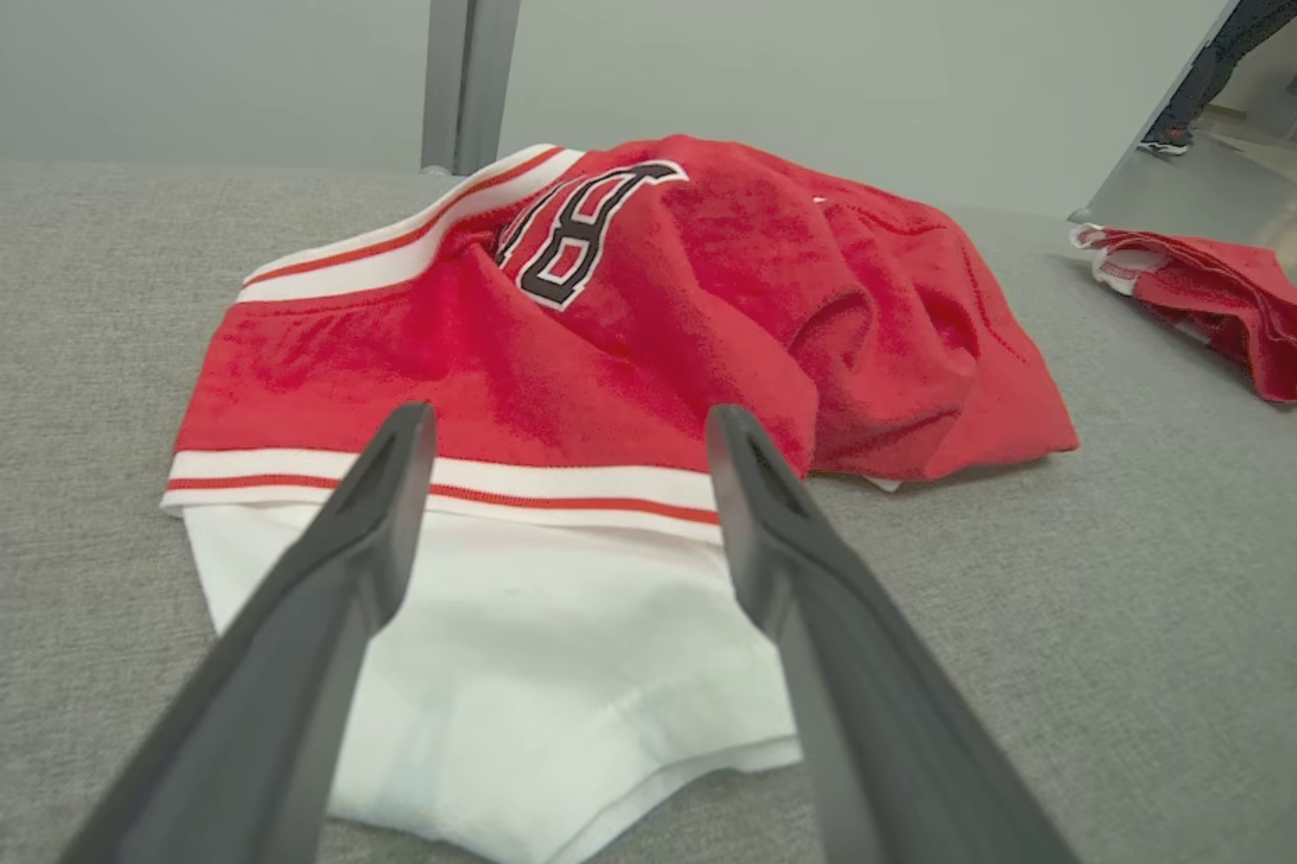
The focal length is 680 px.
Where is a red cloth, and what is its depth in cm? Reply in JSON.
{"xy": [634, 283], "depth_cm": 19.1}
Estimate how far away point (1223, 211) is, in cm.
223.5
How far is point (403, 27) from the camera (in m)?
0.57
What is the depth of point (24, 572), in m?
0.16
